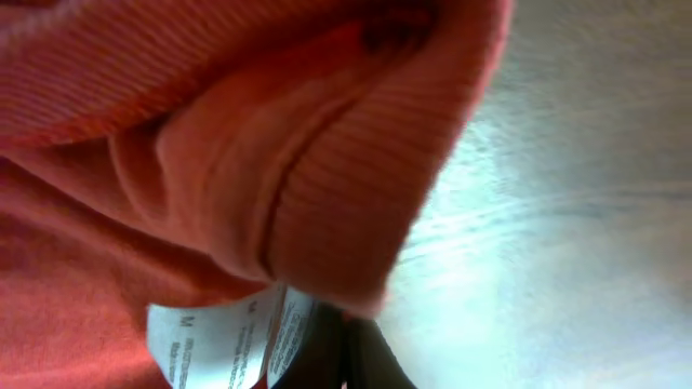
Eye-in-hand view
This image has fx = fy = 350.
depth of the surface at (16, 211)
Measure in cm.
11.8
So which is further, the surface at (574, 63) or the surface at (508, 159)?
surface at (508, 159)
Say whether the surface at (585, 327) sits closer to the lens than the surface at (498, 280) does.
Nope
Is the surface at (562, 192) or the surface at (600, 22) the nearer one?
surface at (600, 22)
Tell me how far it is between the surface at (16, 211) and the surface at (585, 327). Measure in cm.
35.0
